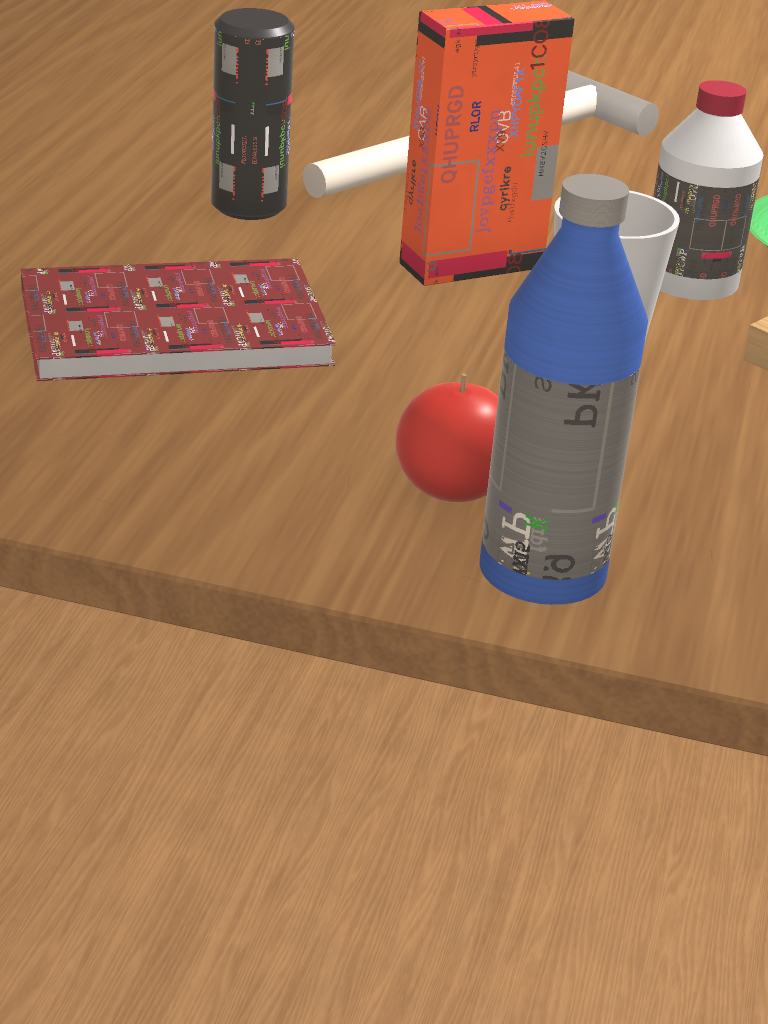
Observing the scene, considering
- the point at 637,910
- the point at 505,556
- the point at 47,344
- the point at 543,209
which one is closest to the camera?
the point at 505,556

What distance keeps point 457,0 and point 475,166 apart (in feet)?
2.020

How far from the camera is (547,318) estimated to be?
33.02 inches

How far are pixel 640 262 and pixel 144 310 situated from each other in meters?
0.298

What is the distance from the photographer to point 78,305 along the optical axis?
44.04 inches

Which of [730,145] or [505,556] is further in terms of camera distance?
[730,145]

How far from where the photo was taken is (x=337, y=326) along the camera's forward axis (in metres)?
1.152

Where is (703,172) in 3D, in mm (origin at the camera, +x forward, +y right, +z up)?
(1173, 202, 215)

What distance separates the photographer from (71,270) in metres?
1.159

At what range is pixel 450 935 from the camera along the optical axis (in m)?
1.658

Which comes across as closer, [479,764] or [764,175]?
[764,175]

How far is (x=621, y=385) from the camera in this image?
0.855 metres

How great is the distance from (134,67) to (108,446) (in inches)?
24.00

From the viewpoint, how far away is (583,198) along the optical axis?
81.8 cm

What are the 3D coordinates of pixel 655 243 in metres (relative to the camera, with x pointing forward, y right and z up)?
(1.055, 0.155, 0.153)

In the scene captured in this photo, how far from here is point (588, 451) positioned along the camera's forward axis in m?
0.867

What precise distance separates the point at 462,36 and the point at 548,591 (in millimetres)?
393
